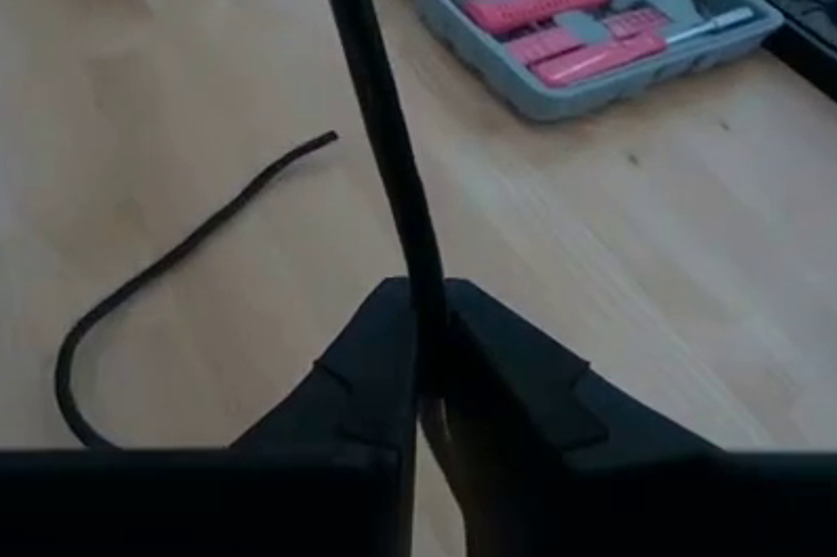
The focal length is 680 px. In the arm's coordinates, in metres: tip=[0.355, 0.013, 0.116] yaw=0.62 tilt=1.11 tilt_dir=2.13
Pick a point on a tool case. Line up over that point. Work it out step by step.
Tool case: pixel (661, 9)
Going straight down, the gripper lands at: (349, 540)
Error right in the image: about 0.180 m
Error up in the image: about 0.295 m
Image right, in the arm's axes = (cos(yaw), sin(yaw)) = (cos(0.62), sin(0.62)) = (0.814, 0.581)
Image up, in the arm's axes = (-sin(yaw), cos(yaw)) = (-0.581, 0.814)
Move = error right * image right + error up * image up = 0.180 * (0.814, 0.581) + 0.295 * (-0.581, 0.814) = (-0.025, 0.345) m
New position = tip + move = (0.355, 0.013) + (-0.025, 0.345) = (0.330, 0.358) m
Length of the move = sqrt((-0.025)^2 + 0.345^2) = 0.346 m
Lined up to begin with (within 0.02 m)? 0.346 >= 0.02, so no
